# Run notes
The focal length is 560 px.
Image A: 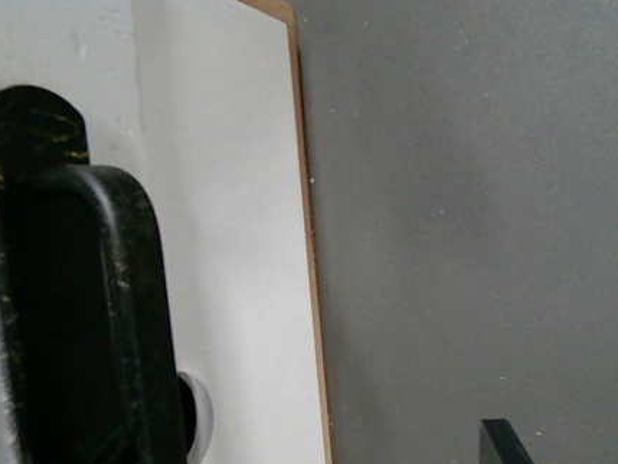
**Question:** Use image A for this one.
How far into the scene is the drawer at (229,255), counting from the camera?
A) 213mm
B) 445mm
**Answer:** A)

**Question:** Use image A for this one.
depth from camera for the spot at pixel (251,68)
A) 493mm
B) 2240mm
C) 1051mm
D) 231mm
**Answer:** D)

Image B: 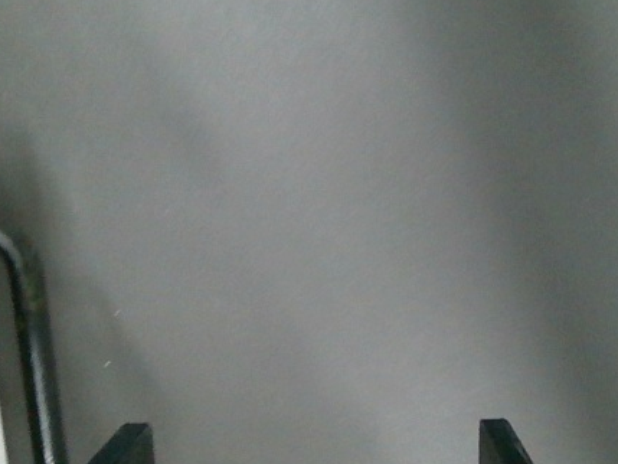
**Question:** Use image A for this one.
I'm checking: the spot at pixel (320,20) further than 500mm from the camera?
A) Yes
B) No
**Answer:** B)

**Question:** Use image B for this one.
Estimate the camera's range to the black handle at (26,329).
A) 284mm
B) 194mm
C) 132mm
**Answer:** B)

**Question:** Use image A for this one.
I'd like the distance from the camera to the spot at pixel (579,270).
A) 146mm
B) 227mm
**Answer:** B)

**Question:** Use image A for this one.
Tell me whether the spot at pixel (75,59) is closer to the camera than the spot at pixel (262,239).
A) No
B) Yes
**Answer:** B)

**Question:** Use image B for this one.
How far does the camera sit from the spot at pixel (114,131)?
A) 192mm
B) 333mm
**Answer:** B)

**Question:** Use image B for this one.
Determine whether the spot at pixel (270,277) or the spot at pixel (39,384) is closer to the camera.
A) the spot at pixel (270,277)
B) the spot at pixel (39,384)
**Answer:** B)

